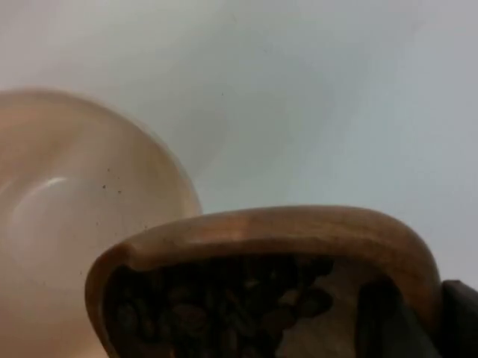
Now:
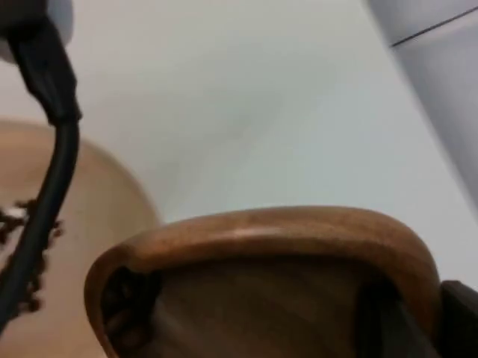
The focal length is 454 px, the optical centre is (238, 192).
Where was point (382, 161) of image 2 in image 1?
[457, 28]
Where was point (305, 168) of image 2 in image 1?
[365, 61]
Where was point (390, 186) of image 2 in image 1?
[474, 54]
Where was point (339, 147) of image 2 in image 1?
[401, 26]
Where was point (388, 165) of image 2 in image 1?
[465, 31]
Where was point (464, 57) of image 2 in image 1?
out of view
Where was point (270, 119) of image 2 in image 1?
[311, 17]
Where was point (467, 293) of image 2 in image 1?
on the gripper
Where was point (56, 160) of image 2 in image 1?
moved
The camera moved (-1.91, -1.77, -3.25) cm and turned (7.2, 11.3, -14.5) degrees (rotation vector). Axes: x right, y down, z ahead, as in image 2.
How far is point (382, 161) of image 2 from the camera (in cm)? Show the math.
Same point in image 1: (457, 28)
Lens distortion: small
Without the rotation = (457, 28) rotated by (-7.2, -11.3, 14.5) degrees = (374, 142)
Shift in y = 142 - 161 = -19 px
Pixels from centre = 142 - 192 = -50 px
Depth = (focal length * move down - pixels from centre * move ahead) / shift = (454 * (-1.77) - (-50) * (-3.25)) / (-19) = (-803.58 - 162.5) / (-19) = -966.08 / (-19) = 50.8 cm
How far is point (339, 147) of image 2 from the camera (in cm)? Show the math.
Same point in image 1: (401, 26)
Lens distortion: small
Without the rotation = (401, 26) rotated by (-7.2, -11.3, 14.5) degrees = (329, 126)
Shift in y = 126 - 147 = -21 px
Pixels from centre = 126 - 192 = -66 px
Depth = (focal length * move down - pixels from centre * move ahead) / shift = (454 * (-1.77) - (-66) * (-3.25)) / (-21) = (-803.58 - 214.5) / (-21) = -1018.08 / (-21) = 48.5 cm
